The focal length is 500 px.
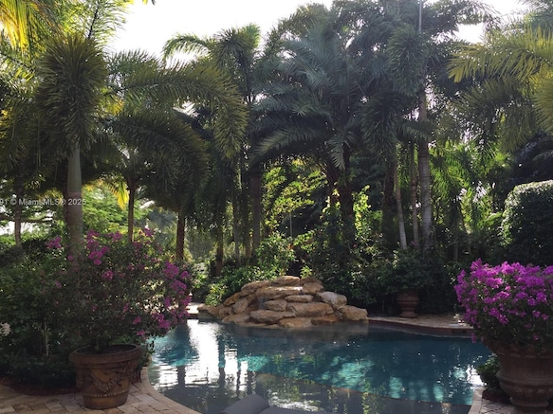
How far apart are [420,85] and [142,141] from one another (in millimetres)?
7693

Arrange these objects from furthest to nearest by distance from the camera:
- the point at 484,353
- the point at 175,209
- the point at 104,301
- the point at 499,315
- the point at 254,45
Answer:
1. the point at 175,209
2. the point at 254,45
3. the point at 484,353
4. the point at 104,301
5. the point at 499,315

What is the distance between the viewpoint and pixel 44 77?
826 cm

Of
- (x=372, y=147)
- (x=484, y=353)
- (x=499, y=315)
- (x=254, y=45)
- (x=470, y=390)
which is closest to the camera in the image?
(x=499, y=315)

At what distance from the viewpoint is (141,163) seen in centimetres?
1914

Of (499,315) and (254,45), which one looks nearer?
(499,315)

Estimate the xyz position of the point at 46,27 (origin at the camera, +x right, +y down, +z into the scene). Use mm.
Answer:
(-3758, -2938, 8055)

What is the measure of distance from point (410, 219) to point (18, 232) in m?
13.3

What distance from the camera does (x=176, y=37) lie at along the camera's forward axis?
641 inches

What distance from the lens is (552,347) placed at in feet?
14.5

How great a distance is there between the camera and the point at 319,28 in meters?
16.4

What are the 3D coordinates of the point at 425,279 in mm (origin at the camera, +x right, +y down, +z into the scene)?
(3804, 1866, 12846)

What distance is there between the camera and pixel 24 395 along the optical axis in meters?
5.96

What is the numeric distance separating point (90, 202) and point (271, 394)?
867 inches

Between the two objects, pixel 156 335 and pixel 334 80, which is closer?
pixel 156 335

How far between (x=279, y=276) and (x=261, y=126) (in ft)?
15.4

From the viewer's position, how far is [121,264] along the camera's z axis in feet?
18.4

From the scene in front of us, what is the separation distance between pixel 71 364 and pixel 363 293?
885 centimetres

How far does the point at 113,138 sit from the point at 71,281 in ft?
20.3

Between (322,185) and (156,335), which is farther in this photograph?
(322,185)

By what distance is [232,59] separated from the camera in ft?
53.0

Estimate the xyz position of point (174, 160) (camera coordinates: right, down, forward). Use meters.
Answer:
(-2.20, -1.00, 10.65)

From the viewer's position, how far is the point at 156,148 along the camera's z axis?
1050 cm
